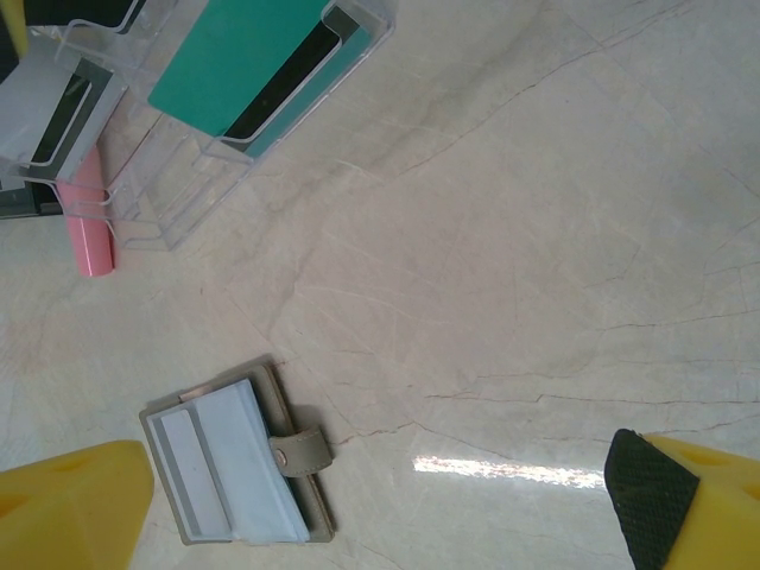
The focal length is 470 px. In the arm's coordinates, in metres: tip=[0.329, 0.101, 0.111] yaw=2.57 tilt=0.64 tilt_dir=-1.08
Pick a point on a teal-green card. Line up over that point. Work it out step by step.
Teal-green card: pixel (241, 40)
Going straight down, the gripper lands at: (528, 339)
Offset right in the image ≈ -0.103 m
Offset up in the image ≈ 0.116 m
Image right, in the arm's axes = (cos(yaw), sin(yaw)) = (cos(2.57), sin(2.57)) = (-0.841, 0.541)
Image up, in the arm's axes = (-sin(yaw), cos(yaw)) = (-0.541, -0.841)
Move = offset right · image right + offset up · image up = -0.103 · (-0.841, 0.541) + 0.116 · (-0.541, -0.841) = (0.024, -0.153) m
Target = tip + move = (0.329, 0.101) + (0.024, -0.153) = (0.353, -0.052) m
Length of the move = √(0.024² + (-0.153)²) = 0.155 m
Lined up before the move (within 0.02 m)? 0.155 ≥ 0.02, so no
